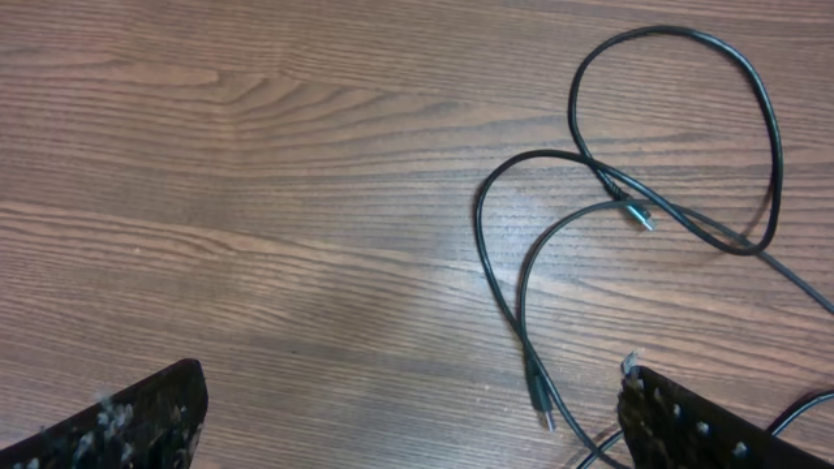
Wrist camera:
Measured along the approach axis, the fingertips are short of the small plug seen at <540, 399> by 14.1 centimeters.
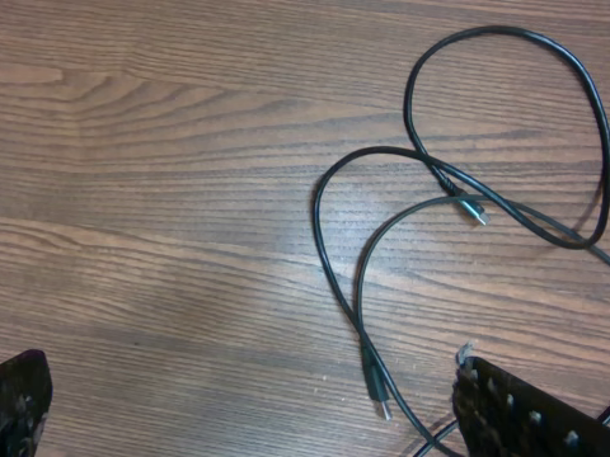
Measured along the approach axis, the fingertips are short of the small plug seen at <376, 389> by 14.1 centimeters.
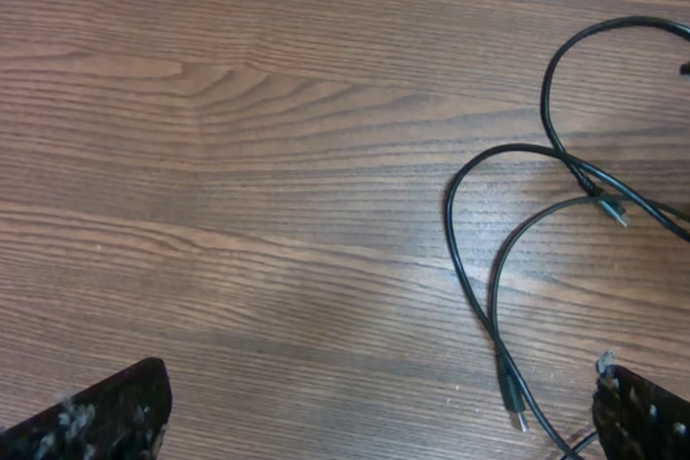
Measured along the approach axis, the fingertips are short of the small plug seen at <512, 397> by 14.2 centimeters.
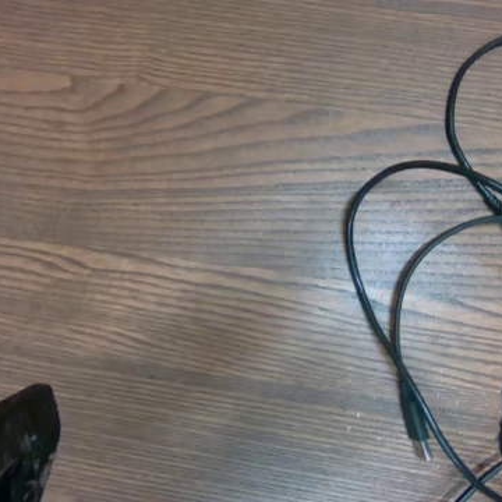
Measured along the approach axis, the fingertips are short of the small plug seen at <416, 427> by 14.1 centimeters.
